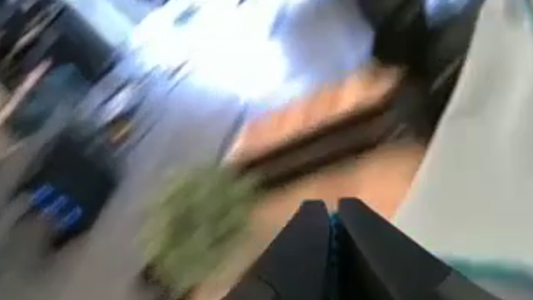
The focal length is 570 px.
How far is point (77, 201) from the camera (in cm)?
350.9
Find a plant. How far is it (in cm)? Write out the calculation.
Position in the image: (195, 229)
Opposite edges: (161, 193), (230, 252)
Size in pixels = sqrt((230 - 161)^2 + (252 - 193)^2) = 91 px
True size: about 10.3 cm
Depth = focal length * true size / size in pixels = 570 * 10.3 / 91 = 64.5 cm
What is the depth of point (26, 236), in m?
3.515
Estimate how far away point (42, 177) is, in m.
3.424
